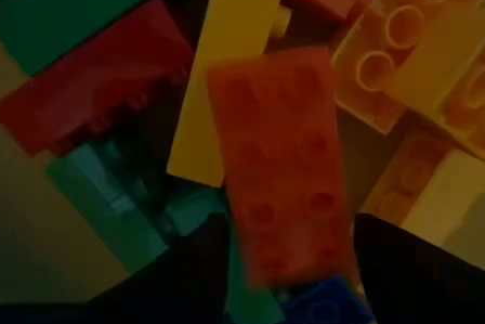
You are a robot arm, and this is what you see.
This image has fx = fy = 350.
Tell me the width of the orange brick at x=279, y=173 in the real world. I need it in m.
approximately 0.032 m

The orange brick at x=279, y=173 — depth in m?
approximately 0.094 m

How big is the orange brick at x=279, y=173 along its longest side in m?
approximately 0.065 m

